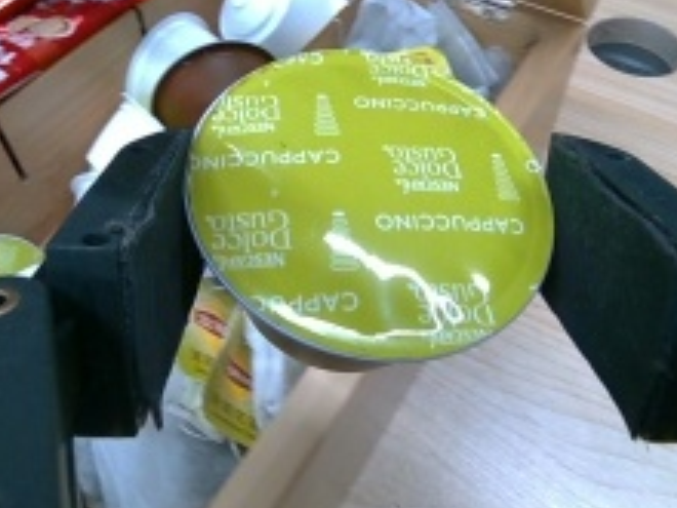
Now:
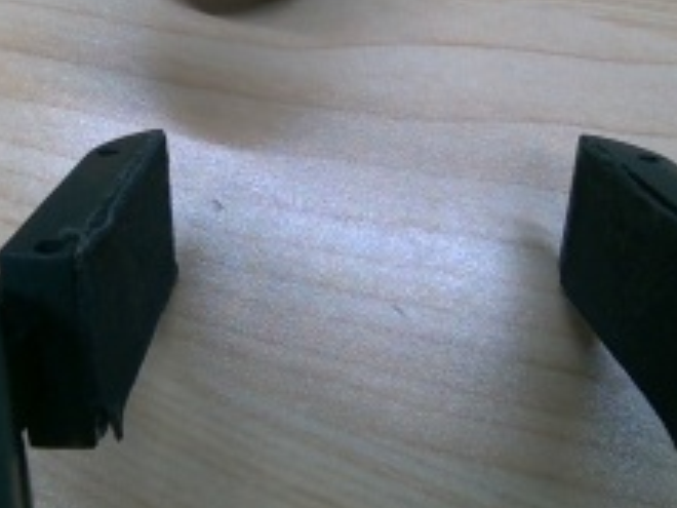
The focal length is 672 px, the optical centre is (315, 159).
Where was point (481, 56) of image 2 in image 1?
out of view
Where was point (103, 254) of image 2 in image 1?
on the gripper
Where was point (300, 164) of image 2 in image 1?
out of view
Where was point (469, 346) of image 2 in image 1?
out of view
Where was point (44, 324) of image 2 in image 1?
on the gripper
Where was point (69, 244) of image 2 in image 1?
on the gripper
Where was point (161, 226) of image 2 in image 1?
on the gripper
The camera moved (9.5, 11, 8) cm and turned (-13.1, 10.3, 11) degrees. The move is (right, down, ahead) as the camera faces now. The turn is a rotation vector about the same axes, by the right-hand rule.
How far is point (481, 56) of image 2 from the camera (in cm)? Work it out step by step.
Same point in image 1: out of view, so can't triangulate
Estimated depth ~ 12.7 cm
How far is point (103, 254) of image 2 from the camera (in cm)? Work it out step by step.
Same point in image 1: it moves with the camera, so can't triangulate
Estimated depth ~ 6.7 cm
